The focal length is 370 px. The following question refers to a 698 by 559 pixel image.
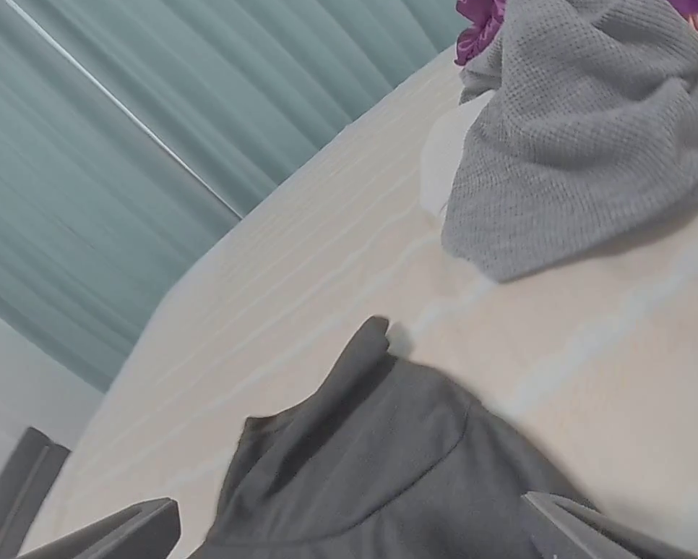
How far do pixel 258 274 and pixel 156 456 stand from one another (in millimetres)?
291

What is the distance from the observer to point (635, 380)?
0.373 ft

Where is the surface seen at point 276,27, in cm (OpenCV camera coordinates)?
(-24.9, -89.3, 118.4)

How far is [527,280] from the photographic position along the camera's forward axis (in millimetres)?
186

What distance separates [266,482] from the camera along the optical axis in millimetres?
194

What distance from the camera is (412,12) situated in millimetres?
1178

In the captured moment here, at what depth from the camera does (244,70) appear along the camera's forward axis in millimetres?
1253

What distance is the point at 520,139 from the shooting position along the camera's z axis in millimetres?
178

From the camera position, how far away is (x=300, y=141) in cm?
139.8

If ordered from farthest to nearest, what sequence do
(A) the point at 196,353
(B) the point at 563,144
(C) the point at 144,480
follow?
(A) the point at 196,353, (C) the point at 144,480, (B) the point at 563,144

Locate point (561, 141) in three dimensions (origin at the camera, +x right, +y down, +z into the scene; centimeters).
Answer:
(10.0, -6.7, 15.9)

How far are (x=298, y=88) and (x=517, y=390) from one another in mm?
1396

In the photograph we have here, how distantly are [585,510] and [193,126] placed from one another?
1570 millimetres

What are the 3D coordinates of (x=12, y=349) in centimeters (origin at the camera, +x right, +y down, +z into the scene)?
(-201.4, 36.9, 172.7)

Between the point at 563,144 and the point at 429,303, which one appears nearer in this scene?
the point at 563,144

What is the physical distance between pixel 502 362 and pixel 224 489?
7.23 inches

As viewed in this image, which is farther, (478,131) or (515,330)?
(478,131)

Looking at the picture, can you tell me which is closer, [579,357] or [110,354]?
[579,357]

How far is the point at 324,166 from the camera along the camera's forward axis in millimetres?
784

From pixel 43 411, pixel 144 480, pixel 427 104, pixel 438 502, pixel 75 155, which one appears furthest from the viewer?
pixel 43 411

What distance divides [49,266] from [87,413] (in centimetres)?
96.8

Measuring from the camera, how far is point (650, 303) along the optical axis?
0.128m

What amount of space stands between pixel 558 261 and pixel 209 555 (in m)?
0.265
